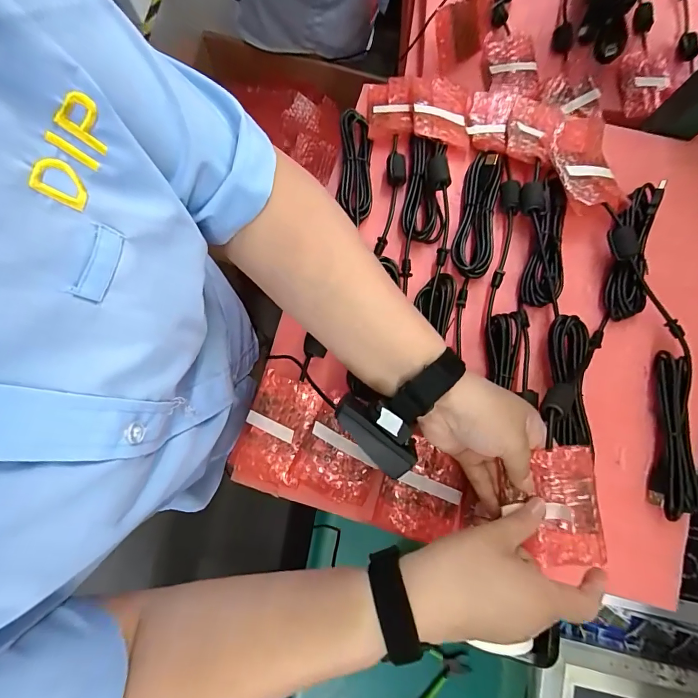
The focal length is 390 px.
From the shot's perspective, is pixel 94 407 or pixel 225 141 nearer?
pixel 94 407

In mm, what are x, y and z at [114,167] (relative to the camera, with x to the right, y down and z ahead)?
(-112, -87, 186)

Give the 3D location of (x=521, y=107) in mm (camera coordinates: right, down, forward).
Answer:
(196, -274, 437)

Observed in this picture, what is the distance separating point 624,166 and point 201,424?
50.8cm

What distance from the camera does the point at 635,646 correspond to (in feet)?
1.81

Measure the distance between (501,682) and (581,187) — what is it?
0.66 m

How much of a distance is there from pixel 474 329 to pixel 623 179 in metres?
0.23

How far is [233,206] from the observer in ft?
0.88

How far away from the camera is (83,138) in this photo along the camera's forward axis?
0.567 ft

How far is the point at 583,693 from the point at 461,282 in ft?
1.95

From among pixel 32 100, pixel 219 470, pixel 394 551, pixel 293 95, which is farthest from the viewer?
pixel 293 95

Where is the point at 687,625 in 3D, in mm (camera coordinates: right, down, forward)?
(480, 394, 555)

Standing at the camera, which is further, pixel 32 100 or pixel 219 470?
pixel 219 470

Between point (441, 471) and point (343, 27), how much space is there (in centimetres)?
78.8

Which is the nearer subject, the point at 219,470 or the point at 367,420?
the point at 367,420

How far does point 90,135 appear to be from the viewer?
0.17 meters

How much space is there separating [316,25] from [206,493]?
79.8cm

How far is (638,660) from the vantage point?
1.755 ft

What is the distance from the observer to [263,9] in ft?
2.31

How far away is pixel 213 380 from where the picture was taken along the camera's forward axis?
1.141ft

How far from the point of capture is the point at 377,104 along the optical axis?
0.47 m

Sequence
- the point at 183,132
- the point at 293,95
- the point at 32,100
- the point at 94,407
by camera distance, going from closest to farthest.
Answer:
1. the point at 32,100
2. the point at 94,407
3. the point at 183,132
4. the point at 293,95

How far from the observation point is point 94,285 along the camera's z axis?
0.18m
